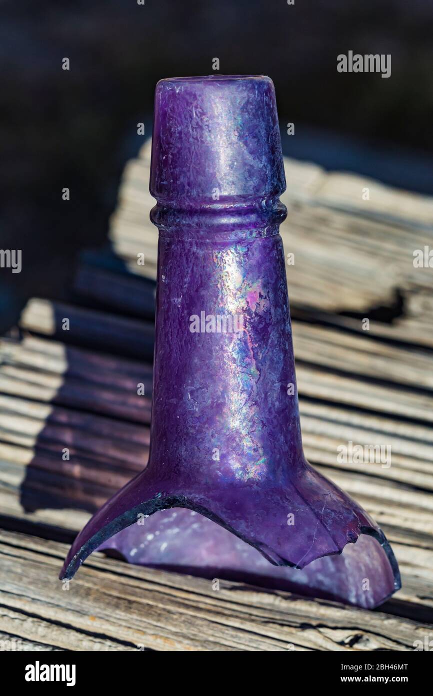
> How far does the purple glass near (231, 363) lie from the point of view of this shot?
30.3 cm
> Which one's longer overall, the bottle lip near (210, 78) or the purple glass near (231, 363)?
the purple glass
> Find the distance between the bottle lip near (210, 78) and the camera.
29.5 cm
